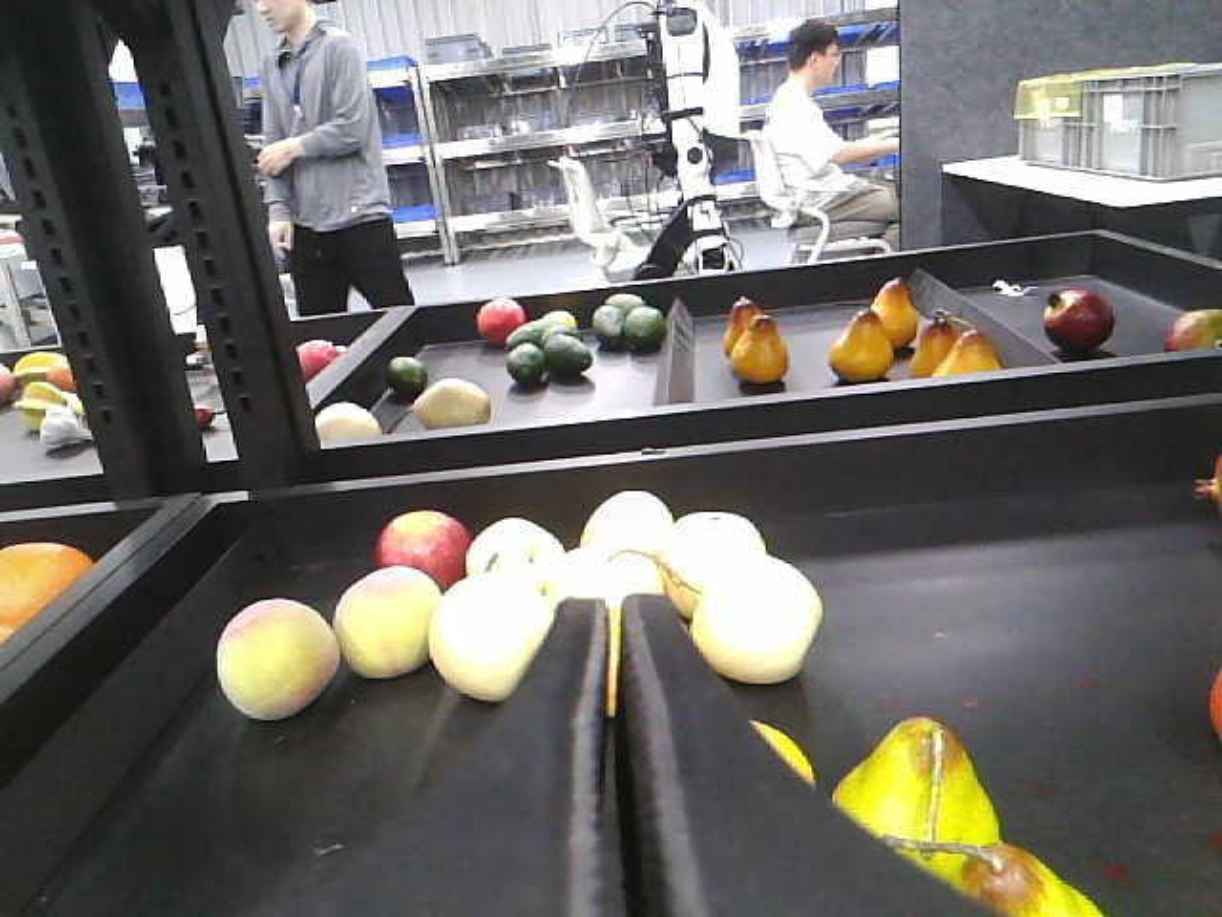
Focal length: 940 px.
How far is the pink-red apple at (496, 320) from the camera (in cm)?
154.7
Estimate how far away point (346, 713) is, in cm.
64.1
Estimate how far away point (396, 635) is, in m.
0.656
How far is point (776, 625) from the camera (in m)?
0.581
